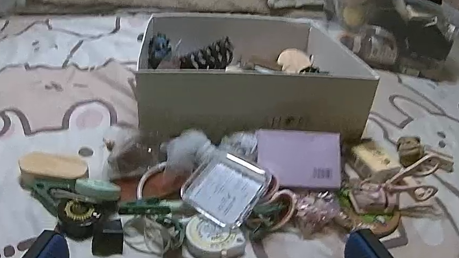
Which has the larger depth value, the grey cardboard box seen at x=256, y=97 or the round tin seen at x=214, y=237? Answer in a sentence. From the camera's viewpoint, the farther of the grey cardboard box seen at x=256, y=97 and the round tin seen at x=214, y=237 is the grey cardboard box.
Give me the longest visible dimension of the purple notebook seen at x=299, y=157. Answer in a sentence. The length of the purple notebook seen at x=299, y=157 is about 97 mm.
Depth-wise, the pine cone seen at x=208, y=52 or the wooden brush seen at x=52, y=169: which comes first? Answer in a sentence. Between the wooden brush seen at x=52, y=169 and the pine cone seen at x=208, y=52, the nearer to the camera turns out to be the wooden brush.
